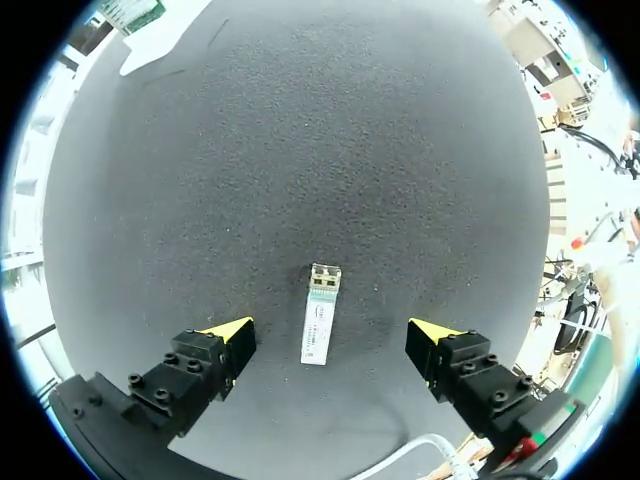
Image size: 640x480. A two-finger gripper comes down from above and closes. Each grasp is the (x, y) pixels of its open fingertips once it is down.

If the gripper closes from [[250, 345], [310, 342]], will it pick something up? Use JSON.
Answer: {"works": false, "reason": "finger_hits_object"}

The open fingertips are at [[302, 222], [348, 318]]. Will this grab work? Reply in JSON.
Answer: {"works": false, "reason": "slips"}

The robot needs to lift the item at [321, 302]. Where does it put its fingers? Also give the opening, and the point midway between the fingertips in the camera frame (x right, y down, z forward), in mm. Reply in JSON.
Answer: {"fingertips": [[282, 313], [353, 321]], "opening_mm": 36, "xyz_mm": [-6, 37, 102]}

